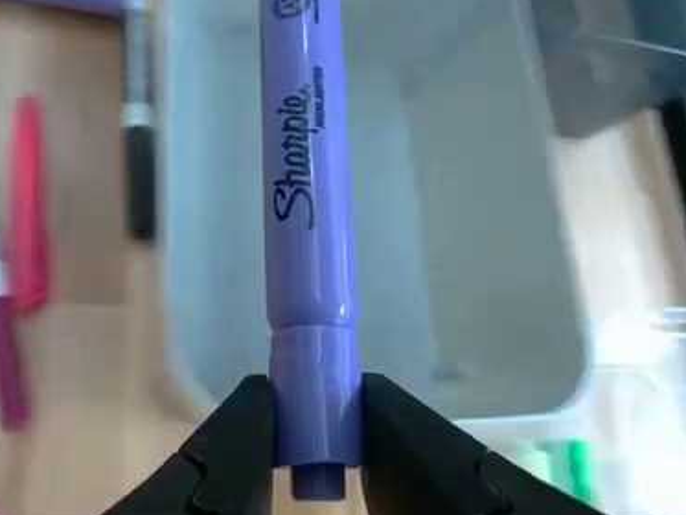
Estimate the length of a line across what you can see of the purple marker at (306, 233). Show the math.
Actual size ≈ 1.6 cm
Edge pixels: (265, 234), (354, 232)
Size in the image = sqrt((354 - 265)^2 + (234 - 232)^2) = 89 px
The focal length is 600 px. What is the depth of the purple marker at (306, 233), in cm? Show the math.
Distance from the camera = focal length * actual size / size in the image = 600 * 1.6 / 89 = 10.8 cm
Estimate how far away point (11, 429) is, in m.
0.21
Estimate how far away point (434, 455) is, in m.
0.07
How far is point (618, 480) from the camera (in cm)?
28.0
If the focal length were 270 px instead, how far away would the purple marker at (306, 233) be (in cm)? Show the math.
Distance from the camera = focal length * actual size / size in the image = 270 * 1.6 / 89 = 4.9 cm
